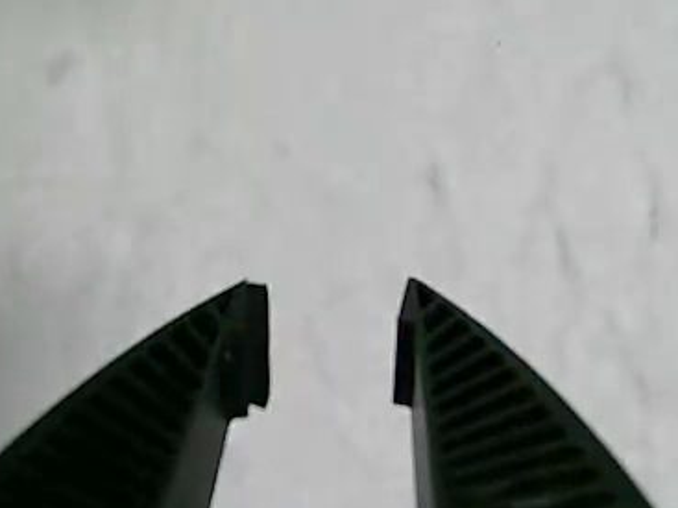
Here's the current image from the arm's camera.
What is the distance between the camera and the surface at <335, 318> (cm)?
Maybe 22.3cm.
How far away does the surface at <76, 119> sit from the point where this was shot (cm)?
Estimated at 20.2cm.
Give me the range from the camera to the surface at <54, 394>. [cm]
It's about 22.9cm away.
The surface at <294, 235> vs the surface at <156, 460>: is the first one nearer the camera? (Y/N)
N
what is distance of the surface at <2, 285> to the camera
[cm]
Roughly 21.7cm from the viewpoint.
